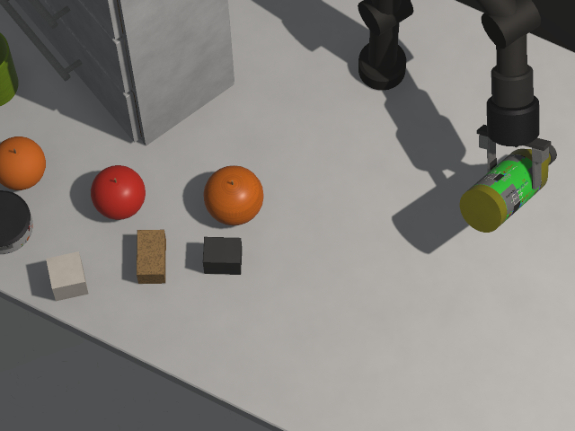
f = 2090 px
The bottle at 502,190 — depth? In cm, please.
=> 272 cm
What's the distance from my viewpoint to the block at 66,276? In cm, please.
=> 284 cm
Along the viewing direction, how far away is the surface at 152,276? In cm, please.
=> 285 cm
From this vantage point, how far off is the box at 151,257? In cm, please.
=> 286 cm
